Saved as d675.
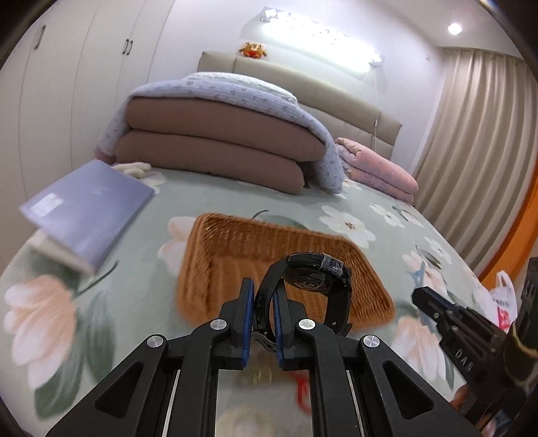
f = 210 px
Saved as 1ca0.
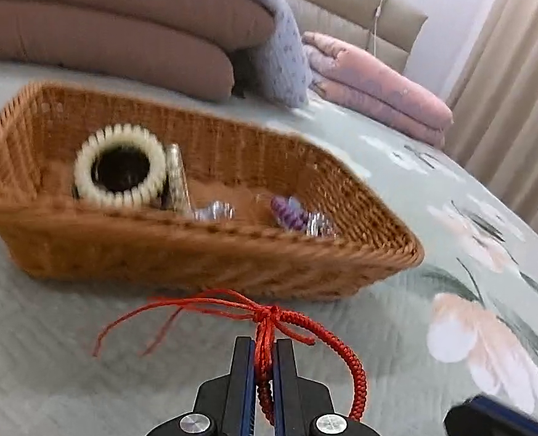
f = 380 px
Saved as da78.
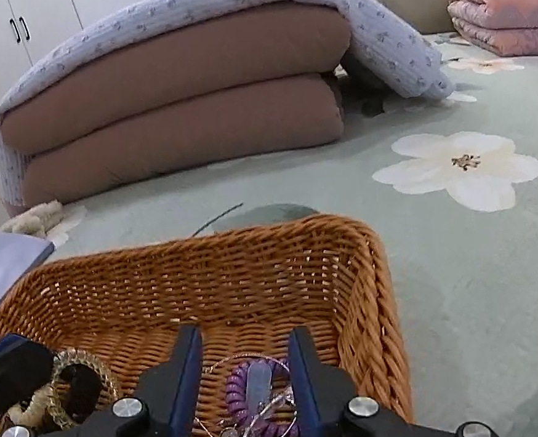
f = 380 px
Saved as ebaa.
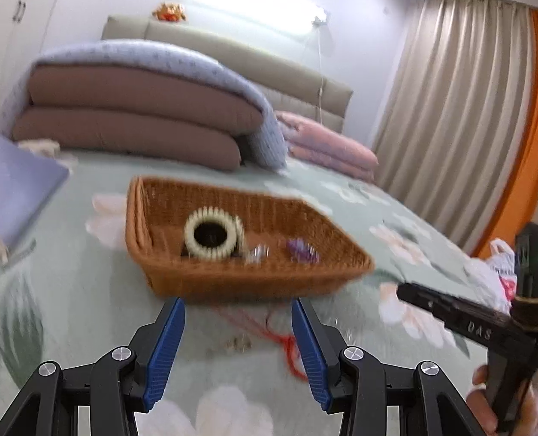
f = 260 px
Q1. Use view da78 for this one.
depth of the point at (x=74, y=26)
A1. 165.8 cm

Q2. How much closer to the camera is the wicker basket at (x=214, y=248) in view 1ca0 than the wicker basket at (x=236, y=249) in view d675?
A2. 16.0 cm

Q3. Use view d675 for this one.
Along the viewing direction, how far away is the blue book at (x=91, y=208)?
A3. 26.4 cm

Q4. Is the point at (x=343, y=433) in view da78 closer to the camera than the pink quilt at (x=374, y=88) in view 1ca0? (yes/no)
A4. Yes

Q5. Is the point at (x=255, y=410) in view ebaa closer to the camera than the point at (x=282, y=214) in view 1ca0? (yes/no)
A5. Yes

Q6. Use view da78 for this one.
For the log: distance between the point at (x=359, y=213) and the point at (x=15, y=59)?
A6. 166.1 cm

